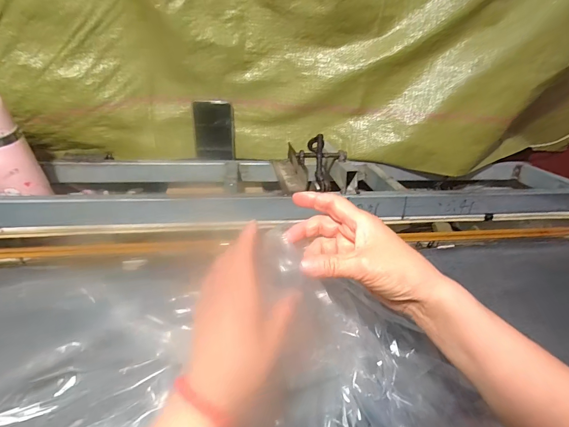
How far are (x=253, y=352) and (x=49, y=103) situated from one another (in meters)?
0.565

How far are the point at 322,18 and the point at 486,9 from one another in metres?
0.284

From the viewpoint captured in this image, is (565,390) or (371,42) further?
(371,42)

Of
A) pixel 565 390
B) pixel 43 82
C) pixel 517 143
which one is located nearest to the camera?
pixel 565 390

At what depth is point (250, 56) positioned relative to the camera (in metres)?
0.598

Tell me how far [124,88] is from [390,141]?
0.506m

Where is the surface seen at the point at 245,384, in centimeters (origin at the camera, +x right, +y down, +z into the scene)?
(-2.9, 13.2, 25.2)

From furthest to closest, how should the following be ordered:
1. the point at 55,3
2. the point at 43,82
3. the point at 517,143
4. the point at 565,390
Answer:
the point at 517,143 → the point at 43,82 → the point at 55,3 → the point at 565,390

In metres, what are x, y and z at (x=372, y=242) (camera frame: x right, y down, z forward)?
(0.078, 0.025, 0.281)

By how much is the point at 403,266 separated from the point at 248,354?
5.70 inches

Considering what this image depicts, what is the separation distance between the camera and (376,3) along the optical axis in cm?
54.1

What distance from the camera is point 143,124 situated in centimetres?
64.3

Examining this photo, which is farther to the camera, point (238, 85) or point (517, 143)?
point (517, 143)

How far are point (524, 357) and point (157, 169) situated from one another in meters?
0.616

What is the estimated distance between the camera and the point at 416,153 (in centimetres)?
64.6

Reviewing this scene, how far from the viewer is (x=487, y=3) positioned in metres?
0.528

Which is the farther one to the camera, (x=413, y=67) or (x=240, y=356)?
(x=413, y=67)

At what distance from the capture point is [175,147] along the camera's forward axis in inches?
26.76

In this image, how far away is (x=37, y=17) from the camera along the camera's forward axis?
50.3 centimetres

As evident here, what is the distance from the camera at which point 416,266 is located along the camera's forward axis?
27.0 centimetres

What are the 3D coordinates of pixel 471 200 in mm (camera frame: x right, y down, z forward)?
(316, -21, 526)

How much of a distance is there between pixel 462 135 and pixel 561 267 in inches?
12.64

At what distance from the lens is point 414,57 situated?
57.6 centimetres
